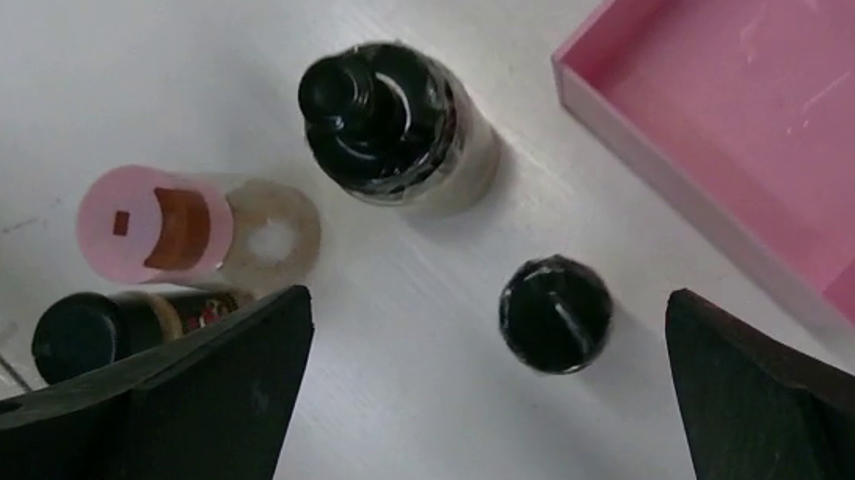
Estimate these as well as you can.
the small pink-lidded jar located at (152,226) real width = 46 millimeters.
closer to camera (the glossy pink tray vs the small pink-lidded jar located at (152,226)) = The small pink-lidded jar.
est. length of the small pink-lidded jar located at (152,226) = 117 millimeters.
